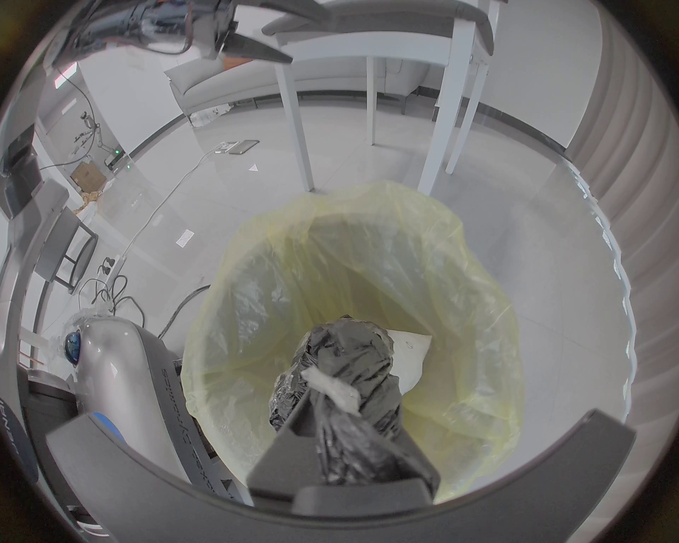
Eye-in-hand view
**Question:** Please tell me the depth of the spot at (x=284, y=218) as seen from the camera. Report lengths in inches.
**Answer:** 5.9in

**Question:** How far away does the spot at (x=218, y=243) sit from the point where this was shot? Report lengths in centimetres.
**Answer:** 46.9cm

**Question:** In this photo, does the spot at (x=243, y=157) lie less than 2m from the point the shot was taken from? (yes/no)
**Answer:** Yes

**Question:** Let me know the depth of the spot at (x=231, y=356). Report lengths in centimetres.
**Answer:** 11.5cm

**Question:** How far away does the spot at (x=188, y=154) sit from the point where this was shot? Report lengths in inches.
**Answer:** 34.2in

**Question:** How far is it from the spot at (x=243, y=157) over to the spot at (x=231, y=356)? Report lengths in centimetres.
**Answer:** 91.5cm

